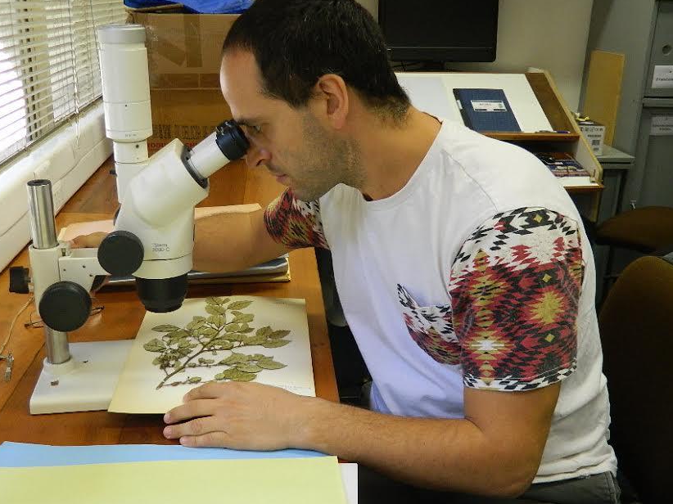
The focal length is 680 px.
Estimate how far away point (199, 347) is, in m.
1.033
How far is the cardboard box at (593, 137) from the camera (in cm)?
277.9
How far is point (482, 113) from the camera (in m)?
2.709
